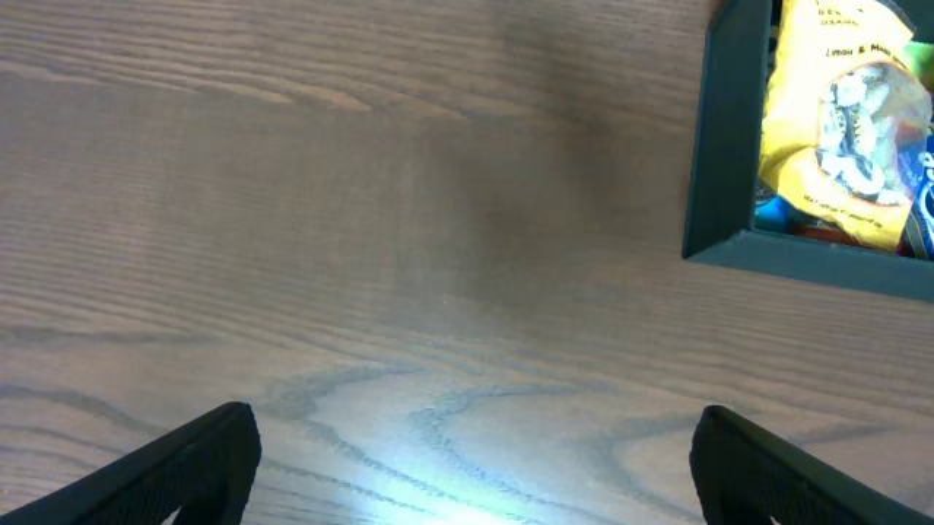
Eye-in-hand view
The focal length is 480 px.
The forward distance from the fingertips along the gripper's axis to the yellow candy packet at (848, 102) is 0.204m.
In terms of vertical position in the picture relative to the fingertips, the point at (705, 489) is further down.
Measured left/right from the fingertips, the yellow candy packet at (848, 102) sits 0.211m to the right.
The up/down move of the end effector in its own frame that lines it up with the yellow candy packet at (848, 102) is 0.038m up.
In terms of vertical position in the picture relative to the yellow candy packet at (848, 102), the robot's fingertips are further down.
